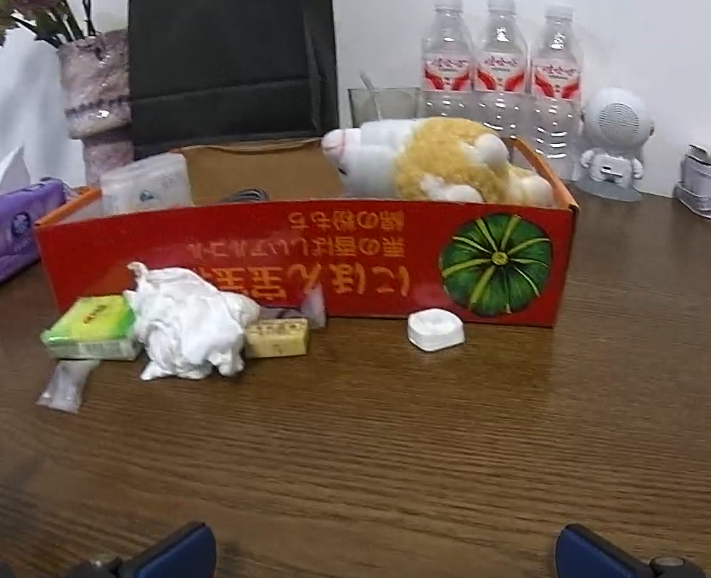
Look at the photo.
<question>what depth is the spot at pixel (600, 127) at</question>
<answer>Somewhere near 53.5 cm.</answer>
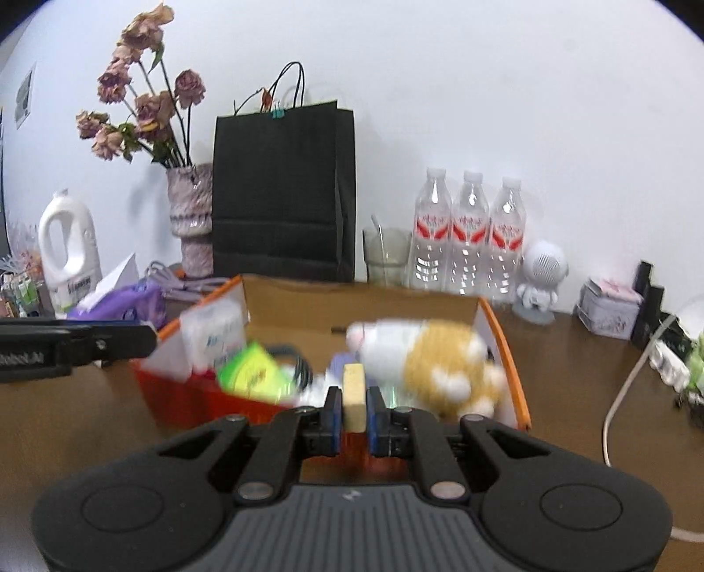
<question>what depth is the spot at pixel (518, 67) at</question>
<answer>Somewhere near 38.4 cm.</answer>
